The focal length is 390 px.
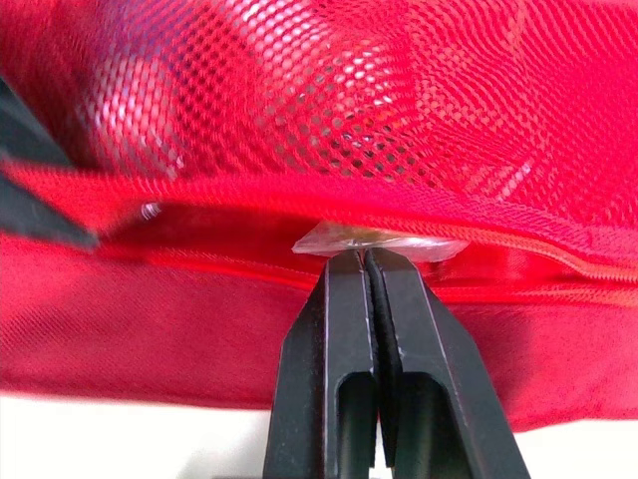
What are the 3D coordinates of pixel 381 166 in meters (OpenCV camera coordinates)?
(0.016, -0.019, 0.099)

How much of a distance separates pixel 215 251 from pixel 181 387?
4.7 cm

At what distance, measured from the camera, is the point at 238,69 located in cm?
10.7

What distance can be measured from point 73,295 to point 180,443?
2.16 inches

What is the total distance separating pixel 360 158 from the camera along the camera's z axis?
100 mm

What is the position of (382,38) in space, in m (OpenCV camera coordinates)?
(0.018, -0.058, 0.111)

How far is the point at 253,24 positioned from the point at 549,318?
12.1 centimetres

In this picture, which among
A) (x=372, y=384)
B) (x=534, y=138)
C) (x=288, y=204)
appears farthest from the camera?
(x=534, y=138)

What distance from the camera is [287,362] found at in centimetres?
6.1

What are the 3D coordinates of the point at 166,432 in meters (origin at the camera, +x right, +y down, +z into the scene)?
(-0.047, 0.059, 0.118)

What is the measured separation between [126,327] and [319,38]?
0.10 m

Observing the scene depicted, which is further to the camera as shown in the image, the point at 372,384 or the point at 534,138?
the point at 534,138

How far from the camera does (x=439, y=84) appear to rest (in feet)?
0.36

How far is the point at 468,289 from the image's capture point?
0.10 m

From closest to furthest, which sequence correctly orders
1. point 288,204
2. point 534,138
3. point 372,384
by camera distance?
point 372,384 → point 288,204 → point 534,138

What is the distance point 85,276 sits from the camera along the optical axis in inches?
4.44

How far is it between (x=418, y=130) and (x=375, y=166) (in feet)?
0.06

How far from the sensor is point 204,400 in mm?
121

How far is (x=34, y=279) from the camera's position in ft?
0.37

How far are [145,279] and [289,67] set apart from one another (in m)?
0.07

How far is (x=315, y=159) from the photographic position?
10.0 cm

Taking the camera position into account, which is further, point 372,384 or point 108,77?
point 108,77
